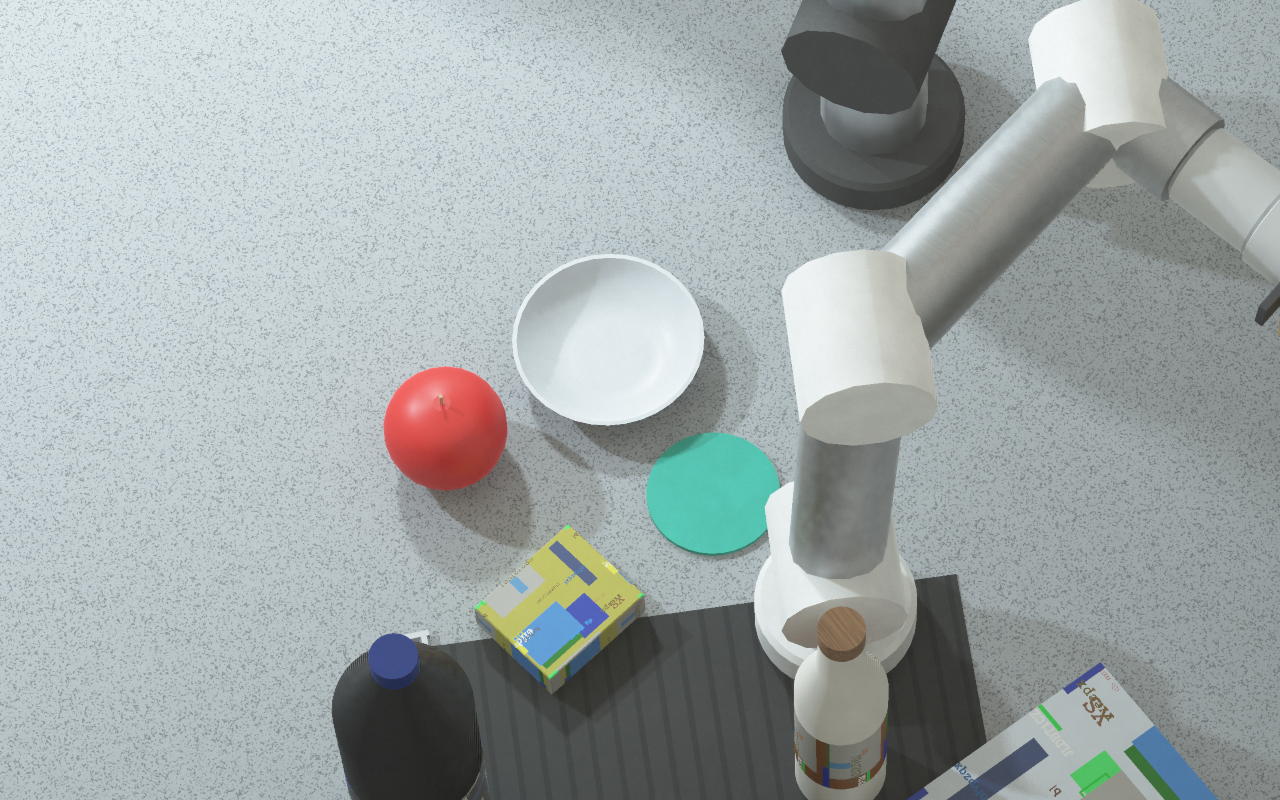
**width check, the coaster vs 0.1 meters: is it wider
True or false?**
False

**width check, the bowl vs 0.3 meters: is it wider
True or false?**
False

